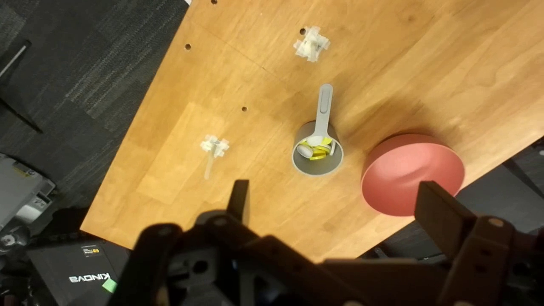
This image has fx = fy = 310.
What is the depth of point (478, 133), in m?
0.54
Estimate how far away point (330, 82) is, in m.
0.50
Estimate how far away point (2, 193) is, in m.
1.48
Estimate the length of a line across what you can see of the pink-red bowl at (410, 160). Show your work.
Actual size: about 16.3 cm
Edges: (363, 195), (453, 151)
Size in pixels = sqrt((453 - 363)^2 + (195 - 151)^2) = 100 px
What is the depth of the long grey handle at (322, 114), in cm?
49.2
